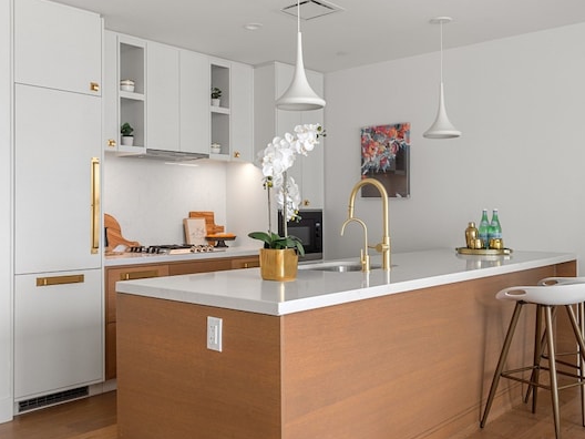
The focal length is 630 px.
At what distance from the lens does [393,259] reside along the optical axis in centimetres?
363

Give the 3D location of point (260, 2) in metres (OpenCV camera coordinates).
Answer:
(-0.19, -1.32, 3.84)

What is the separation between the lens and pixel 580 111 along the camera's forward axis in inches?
172

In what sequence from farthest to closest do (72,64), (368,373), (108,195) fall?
(108,195), (72,64), (368,373)

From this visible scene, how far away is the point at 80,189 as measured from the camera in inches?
153

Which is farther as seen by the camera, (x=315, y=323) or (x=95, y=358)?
(x=95, y=358)

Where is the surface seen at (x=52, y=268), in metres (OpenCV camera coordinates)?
(-1.45, 0.30, 3.73)

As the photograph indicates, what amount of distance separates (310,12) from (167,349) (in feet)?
8.32

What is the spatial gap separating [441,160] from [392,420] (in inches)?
110

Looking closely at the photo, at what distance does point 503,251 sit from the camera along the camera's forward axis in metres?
3.93

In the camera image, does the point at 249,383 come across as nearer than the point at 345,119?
Yes

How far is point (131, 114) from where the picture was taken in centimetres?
468

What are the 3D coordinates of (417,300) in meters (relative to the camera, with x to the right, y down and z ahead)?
(0.56, 0.37, 2.83)

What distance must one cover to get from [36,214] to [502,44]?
3.49 metres

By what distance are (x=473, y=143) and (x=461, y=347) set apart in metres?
2.13

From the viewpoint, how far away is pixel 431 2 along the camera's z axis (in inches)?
153

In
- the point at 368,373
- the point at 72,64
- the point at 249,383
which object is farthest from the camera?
the point at 72,64

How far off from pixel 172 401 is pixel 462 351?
1.59 meters

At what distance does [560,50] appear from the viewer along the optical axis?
14.6 ft

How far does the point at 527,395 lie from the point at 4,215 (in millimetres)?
3274

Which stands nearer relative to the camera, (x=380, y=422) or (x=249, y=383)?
(x=249, y=383)

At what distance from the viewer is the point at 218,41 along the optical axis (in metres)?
4.68

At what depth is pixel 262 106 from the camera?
5395mm
